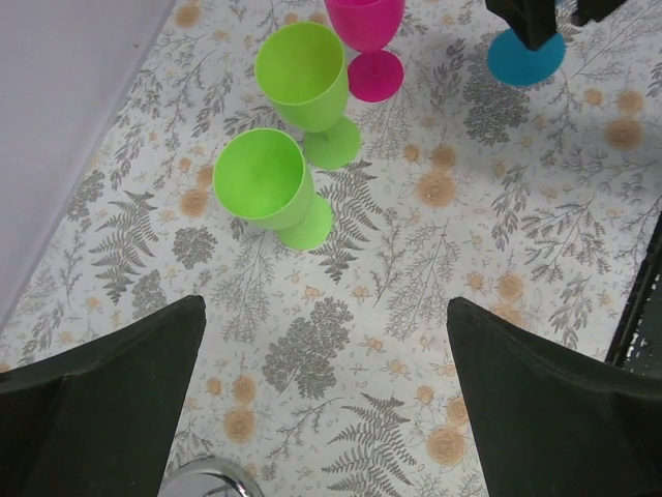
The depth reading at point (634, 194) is 0.448 meters.
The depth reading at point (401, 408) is 0.452 meters.
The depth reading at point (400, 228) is 0.487 meters.
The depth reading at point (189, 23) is 0.593 meters.
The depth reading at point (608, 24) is 0.486 meters.
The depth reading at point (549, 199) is 0.463 meters.
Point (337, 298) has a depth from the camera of 0.485 meters.
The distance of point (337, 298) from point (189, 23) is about 0.466 meters.
